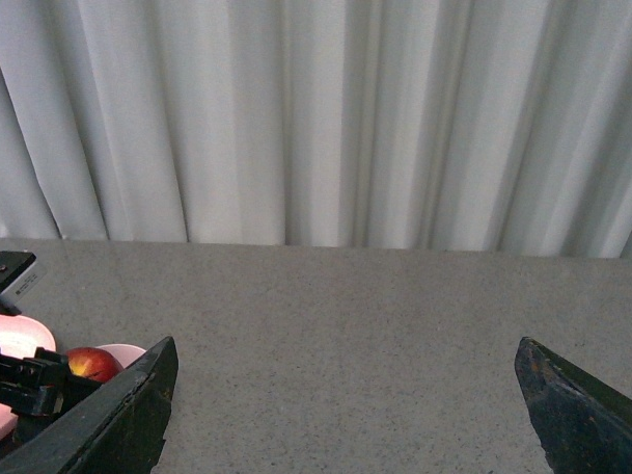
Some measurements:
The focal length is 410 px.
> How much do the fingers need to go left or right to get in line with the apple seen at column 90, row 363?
left by 20.0 cm
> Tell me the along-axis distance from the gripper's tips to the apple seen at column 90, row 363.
19.3 cm
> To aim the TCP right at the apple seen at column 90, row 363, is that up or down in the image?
down
